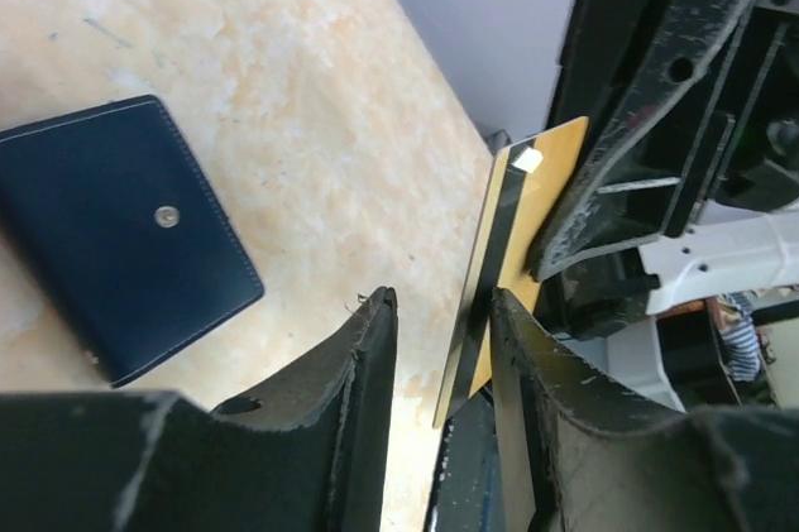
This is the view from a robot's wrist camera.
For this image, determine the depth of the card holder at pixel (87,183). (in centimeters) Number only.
21.4
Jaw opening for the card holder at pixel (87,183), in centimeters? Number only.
7.6
